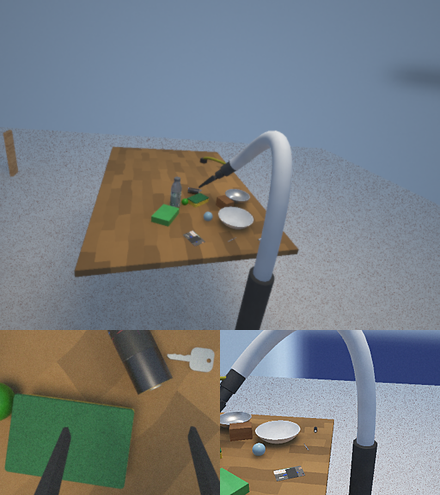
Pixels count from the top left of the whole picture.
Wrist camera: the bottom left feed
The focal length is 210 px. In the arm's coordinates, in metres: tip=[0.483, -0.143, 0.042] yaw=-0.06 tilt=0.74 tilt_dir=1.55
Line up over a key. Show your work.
Key: pixel (196, 359)
Where the gripper would land if lowered vertically: (131, 422)
Gap right in the image ≈ 0.060 m
Gap up in the image ≈ 0.056 m
Image right, in the arm's axes = (cos(yaw), sin(yaw)) = (cos(-0.06), sin(-0.06)) = (0.998, -0.060)
Image up, in the arm's axes = (-sin(yaw), cos(yaw)) = (0.060, 0.998)
Move = gap right * image right + gap up * image up = 0.060 * (0.998, -0.060) + 0.056 * (0.060, 0.998) = (0.063, 0.052) m
Target = tip + move = (0.483, -0.143) + (0.063, 0.052) = (0.546, -0.091) m
Length of the move = sqrt(0.063^2 + 0.052^2) = 0.082 m
Already lined up (within 0.02 m)? 0.082 >= 0.02, so no
